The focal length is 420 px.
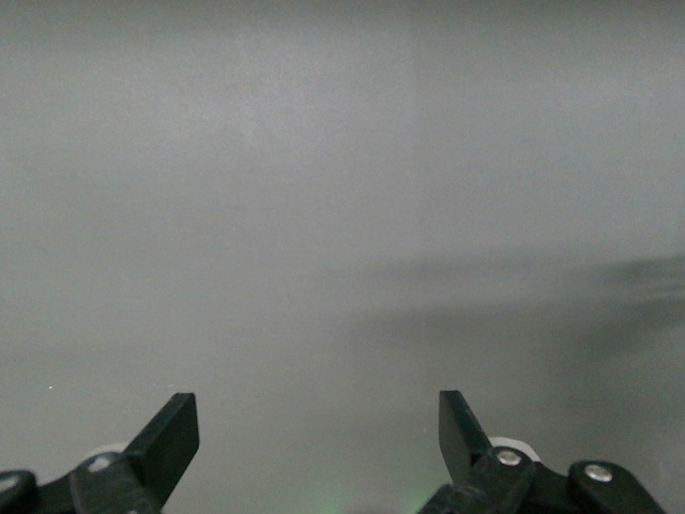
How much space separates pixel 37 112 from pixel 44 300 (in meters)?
0.26

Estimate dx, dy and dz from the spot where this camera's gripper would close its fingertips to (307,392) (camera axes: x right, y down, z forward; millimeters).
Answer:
(-46, 132, 450)

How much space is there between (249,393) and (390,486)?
265 mm

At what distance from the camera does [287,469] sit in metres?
0.64

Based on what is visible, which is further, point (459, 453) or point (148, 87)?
point (148, 87)

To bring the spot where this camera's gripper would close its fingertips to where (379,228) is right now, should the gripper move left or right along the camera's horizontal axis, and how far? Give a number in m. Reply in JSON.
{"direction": "right", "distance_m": 0.055}

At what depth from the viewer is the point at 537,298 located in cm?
57.3

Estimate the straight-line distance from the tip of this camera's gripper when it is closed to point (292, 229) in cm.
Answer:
41.7

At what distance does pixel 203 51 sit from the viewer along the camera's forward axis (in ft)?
1.70

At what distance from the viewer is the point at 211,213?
0.56 m

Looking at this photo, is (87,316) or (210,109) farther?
(87,316)

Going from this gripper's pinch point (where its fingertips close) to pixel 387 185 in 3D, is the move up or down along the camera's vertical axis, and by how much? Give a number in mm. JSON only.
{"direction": "up", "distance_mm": 162}

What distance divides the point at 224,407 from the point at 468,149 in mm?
508

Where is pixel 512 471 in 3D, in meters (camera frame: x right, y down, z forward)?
(0.040, 0.051, 0.099)

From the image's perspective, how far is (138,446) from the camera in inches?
4.58

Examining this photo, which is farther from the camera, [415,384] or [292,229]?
[415,384]

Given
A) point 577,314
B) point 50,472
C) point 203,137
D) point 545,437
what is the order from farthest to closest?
point 50,472 > point 545,437 > point 577,314 > point 203,137

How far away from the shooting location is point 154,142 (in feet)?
1.78

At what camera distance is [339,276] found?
1.887 ft

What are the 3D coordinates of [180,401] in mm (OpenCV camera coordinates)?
(-57, 48, 142)

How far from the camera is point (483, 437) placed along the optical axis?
0.385 feet

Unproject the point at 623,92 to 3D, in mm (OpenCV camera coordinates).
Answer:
(346, -211, 512)

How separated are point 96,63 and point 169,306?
0.33 m

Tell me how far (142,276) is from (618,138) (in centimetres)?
66.2

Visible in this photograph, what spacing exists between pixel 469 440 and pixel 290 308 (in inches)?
19.08

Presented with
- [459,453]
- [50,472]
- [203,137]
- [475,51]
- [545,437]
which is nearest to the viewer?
[459,453]

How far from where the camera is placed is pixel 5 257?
0.58 meters
